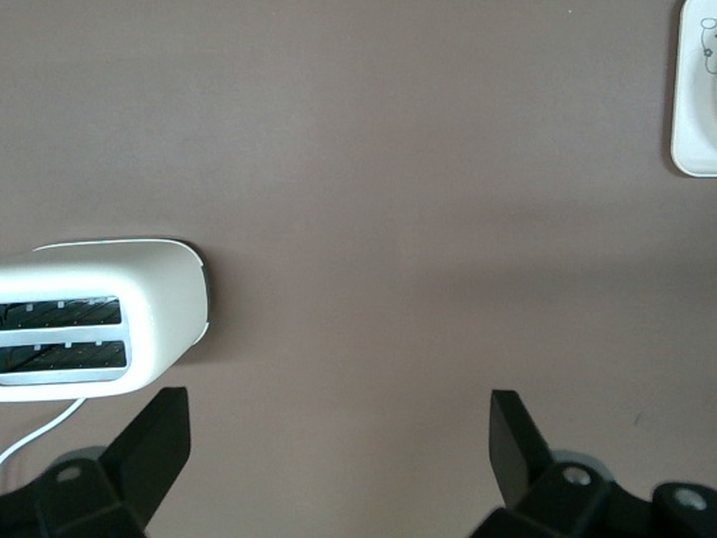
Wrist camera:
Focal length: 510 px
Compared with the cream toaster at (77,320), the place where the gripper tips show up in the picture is lower.
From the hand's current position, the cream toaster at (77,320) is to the left.
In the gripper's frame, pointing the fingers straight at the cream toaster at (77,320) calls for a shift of 27.7 centimetres left and 5.8 centimetres down.
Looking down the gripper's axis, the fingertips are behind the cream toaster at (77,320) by 32.7 centimetres.
